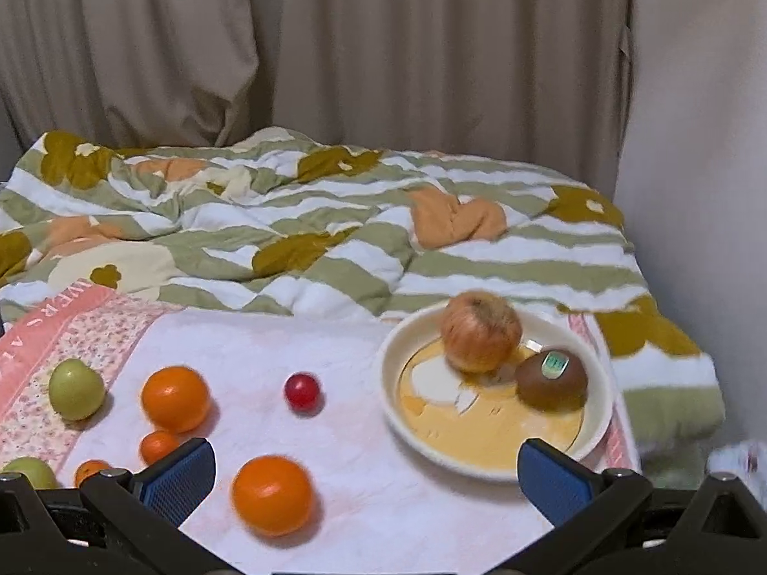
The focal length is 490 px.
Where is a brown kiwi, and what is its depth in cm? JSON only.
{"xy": [551, 378], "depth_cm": 36.7}
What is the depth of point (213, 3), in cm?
110.3
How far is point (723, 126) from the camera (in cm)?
70.3
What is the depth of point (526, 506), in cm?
32.4
